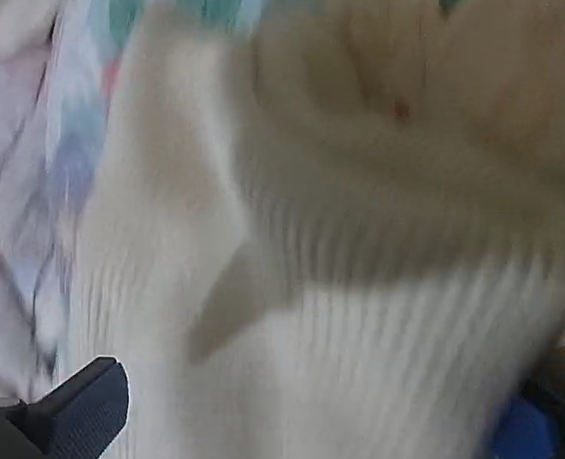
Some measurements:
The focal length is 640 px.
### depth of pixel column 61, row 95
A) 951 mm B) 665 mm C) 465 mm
C

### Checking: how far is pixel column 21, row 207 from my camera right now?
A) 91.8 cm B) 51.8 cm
B

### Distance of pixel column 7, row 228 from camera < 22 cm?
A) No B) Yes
A

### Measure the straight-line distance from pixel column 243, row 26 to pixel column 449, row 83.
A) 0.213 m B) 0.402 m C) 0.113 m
C

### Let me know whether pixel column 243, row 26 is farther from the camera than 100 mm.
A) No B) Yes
B

